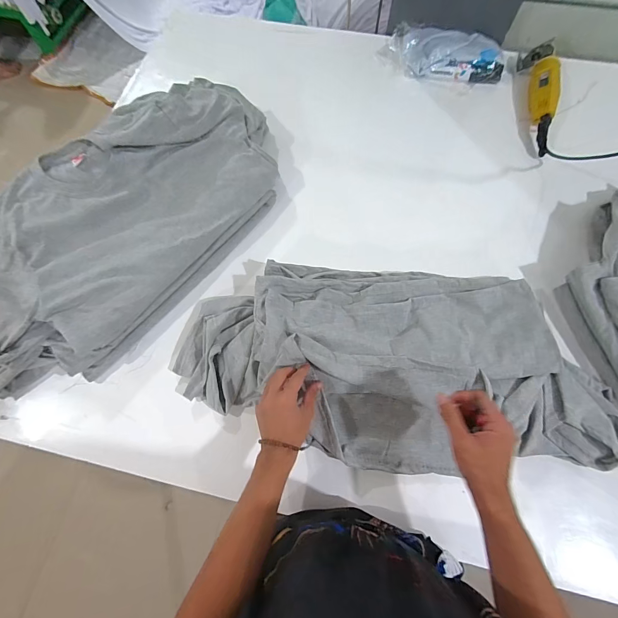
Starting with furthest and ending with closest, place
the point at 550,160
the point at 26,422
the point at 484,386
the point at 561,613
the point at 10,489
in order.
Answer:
1. the point at 10,489
2. the point at 550,160
3. the point at 26,422
4. the point at 484,386
5. the point at 561,613

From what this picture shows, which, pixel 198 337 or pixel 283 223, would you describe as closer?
pixel 198 337

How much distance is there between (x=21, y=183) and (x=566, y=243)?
106.7 cm

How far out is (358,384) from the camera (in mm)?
537

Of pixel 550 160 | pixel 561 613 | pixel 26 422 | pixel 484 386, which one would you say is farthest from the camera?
pixel 550 160

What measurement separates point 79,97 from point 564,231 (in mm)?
2565

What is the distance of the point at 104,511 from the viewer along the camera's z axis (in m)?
1.344

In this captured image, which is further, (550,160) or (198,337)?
(550,160)

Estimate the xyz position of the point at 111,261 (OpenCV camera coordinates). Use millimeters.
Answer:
(-360, -87, 590)

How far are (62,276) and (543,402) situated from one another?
0.848m

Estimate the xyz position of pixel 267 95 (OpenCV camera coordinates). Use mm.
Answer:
(-109, -555, 842)

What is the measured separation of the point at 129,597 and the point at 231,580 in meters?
1.301

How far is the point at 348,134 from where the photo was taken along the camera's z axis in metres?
0.842

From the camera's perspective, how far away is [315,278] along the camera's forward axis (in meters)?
0.605

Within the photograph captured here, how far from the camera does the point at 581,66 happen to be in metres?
0.851

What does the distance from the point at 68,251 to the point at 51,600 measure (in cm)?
145.3

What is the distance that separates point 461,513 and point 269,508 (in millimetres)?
319

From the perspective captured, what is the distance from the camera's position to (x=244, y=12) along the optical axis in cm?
215.2

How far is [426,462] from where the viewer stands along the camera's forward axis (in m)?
0.533

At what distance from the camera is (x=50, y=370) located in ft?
1.981

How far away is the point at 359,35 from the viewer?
34.84 inches

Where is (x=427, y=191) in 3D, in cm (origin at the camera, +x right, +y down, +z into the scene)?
(28.9, -28.5, 78.6)

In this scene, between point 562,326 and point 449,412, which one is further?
point 562,326
